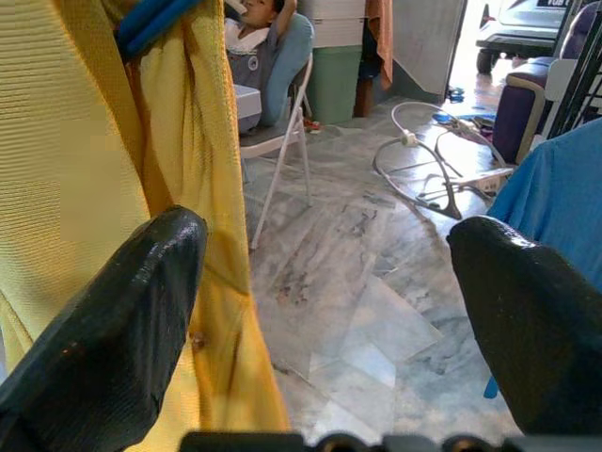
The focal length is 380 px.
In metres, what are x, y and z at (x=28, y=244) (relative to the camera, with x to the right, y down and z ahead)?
(-0.085, 0.008, 0.118)

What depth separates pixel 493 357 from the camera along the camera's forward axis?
0.08m

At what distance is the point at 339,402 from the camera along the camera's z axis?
1004mm

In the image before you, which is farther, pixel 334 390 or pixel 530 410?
pixel 334 390

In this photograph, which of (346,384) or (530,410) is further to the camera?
(346,384)

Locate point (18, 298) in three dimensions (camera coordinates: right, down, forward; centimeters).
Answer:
(-9.5, 2.7, 12.7)

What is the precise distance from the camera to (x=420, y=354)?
1121 mm

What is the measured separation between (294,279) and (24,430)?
4.421 ft

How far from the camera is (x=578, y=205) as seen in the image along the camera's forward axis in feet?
2.17

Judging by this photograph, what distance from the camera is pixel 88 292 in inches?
2.54

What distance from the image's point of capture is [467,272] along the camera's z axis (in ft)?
0.31

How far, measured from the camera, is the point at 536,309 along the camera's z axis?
0.07m

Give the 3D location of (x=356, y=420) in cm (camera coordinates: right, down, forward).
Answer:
(14.1, 51.3, 96.7)

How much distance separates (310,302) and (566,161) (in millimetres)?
865

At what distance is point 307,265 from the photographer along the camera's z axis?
1449mm

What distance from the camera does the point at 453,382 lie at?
1048 millimetres

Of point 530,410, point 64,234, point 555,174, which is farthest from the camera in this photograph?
point 555,174

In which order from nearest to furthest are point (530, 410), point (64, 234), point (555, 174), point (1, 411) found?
point (1, 411) < point (530, 410) < point (64, 234) < point (555, 174)

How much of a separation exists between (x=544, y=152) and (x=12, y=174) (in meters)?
0.69

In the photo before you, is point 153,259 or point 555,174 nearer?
point 153,259

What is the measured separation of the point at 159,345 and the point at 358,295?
4.225ft

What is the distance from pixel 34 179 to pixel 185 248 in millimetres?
59
